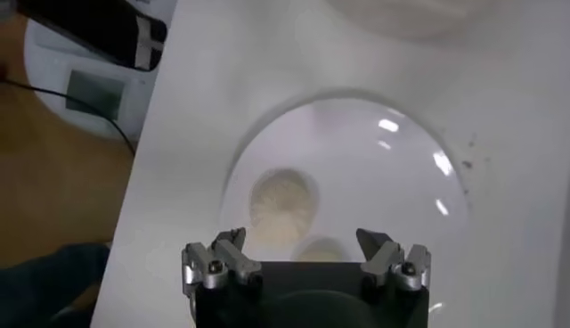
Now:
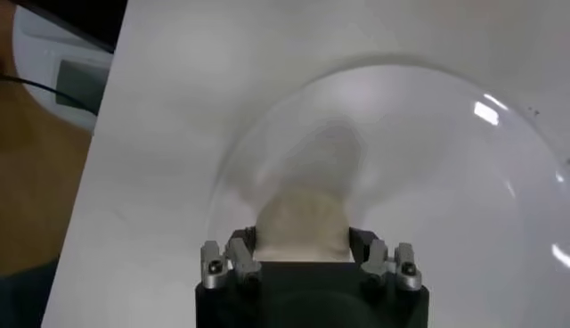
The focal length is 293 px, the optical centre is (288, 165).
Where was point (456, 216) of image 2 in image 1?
[387, 199]
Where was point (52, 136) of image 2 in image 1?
[54, 137]
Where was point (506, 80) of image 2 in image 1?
[422, 109]
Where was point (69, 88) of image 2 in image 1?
[81, 95]
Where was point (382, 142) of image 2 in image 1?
[339, 150]
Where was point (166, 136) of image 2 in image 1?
[191, 144]
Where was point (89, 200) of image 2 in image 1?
[136, 188]
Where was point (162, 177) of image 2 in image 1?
[188, 172]
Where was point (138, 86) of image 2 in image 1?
[171, 108]
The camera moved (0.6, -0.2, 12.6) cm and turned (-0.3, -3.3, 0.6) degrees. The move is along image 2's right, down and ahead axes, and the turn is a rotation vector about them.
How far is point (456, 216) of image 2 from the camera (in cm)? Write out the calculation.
Same point in image 1: (387, 199)
Lens distortion: small
Without the rotation = (387, 199) rotated by (0.3, 3.3, -0.6) degrees = (406, 197)
Parallax in x = 406 - 456 = -50 px
Pixels from centre = 406 - 288 = 118 px
Depth = (focal length · move right - pixels from centre · move ahead) / parallax = (293 · 0.6 - 118 · 12.6) / (-50) = (175.8 - 1486.8) / (-50) = -1311 / (-50) = 26.2 cm
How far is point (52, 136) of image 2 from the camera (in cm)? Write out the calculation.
Same point in image 1: (54, 137)
Lens distortion: small
Without the rotation = (54, 137) rotated by (0.3, 3.3, -0.6) degrees = (80, 139)
Parallax in x = 80 - 52 = 28 px
Pixels from centre = 80 - 288 = -208 px
Depth = (focal length · move right - pixels from centre · move ahead) / parallax = (293 · 0.6 - (-208) · 12.6) / 28 = (175.8 - (-2620.8)) / 28 = 2796.6 / 28 = 99.9 cm
